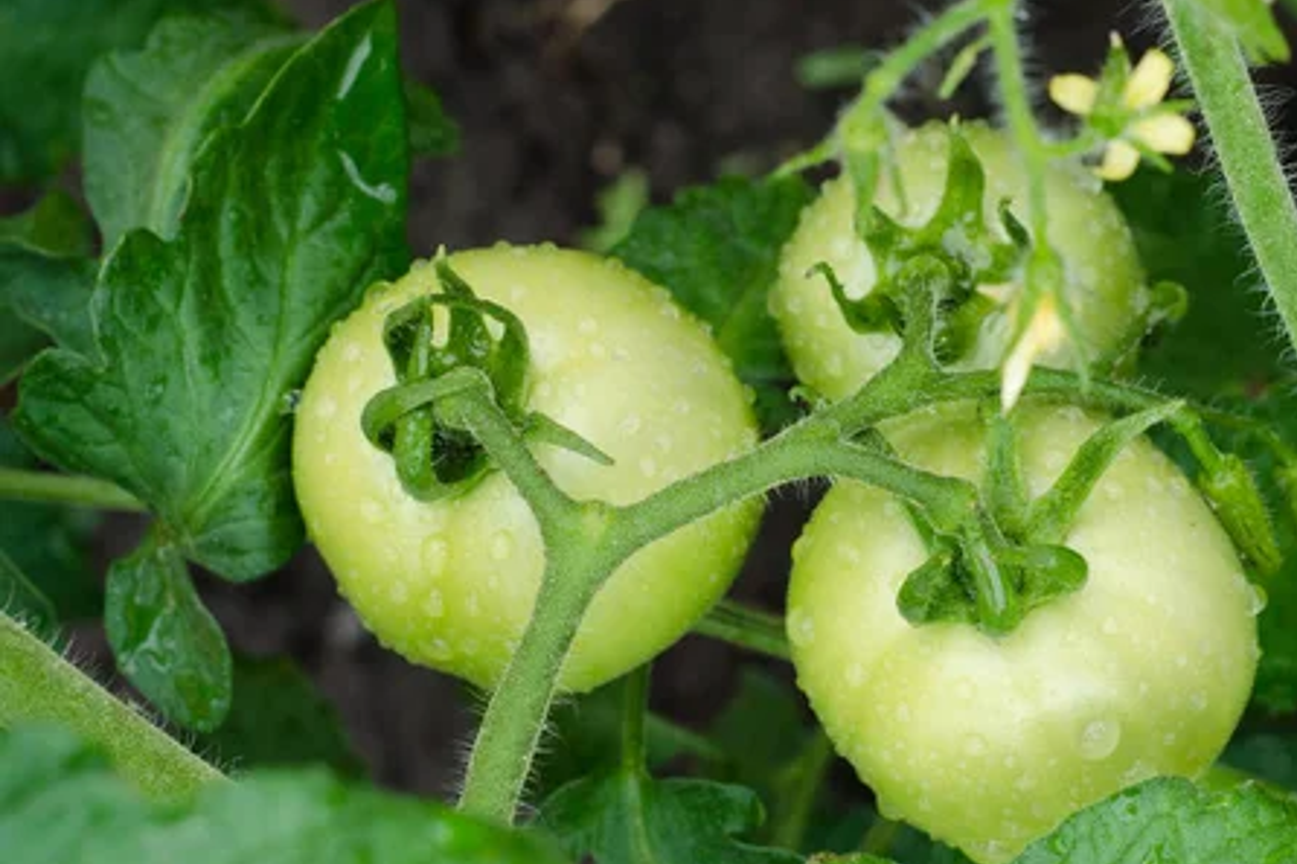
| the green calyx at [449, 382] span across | 1.2in |
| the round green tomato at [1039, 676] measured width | 2.2in |
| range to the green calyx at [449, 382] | 15.5in |
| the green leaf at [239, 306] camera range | 17.4in |
